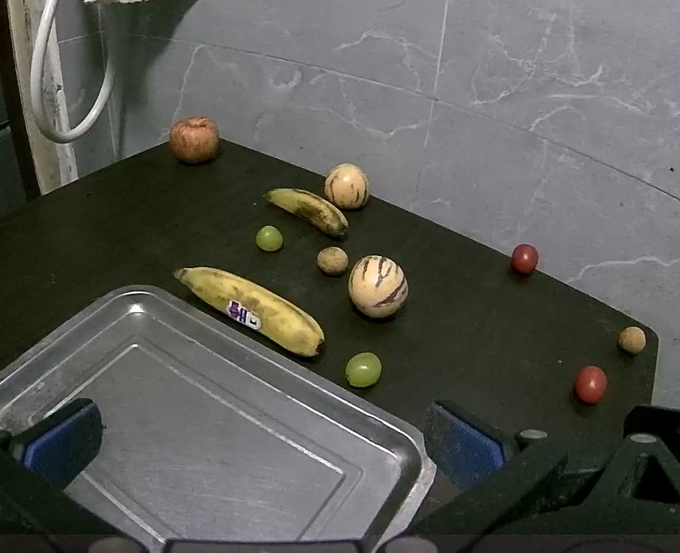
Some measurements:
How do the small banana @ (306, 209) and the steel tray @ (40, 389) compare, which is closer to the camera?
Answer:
steel tray
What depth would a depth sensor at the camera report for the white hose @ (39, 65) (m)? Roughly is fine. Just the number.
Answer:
0.58
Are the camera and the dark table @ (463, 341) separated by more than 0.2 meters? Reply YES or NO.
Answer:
YES.
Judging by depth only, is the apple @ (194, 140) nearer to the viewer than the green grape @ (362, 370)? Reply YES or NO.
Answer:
NO.
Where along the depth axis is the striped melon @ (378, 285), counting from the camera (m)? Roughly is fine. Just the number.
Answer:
0.43
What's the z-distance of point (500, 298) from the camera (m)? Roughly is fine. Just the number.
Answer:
0.50
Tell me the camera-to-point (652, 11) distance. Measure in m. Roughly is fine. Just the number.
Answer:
0.35
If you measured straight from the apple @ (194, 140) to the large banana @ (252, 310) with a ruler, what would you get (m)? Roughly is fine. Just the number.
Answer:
0.32
